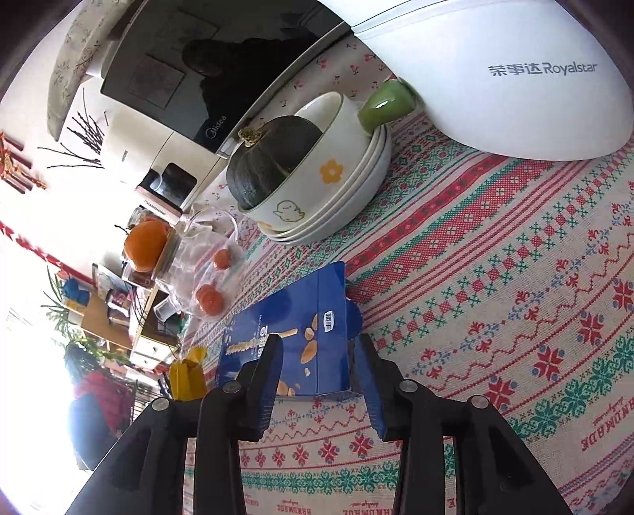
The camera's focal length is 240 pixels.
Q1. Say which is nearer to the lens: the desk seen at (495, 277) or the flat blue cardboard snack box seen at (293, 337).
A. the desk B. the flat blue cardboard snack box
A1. A

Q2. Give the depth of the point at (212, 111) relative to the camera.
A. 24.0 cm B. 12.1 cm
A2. A

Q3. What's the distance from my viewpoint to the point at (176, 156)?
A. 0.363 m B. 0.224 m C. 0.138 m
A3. A

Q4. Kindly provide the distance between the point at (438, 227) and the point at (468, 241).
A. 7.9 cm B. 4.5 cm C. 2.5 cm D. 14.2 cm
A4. C

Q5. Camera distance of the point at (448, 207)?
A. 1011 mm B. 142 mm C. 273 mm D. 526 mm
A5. B

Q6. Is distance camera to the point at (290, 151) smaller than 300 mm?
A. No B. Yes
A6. B

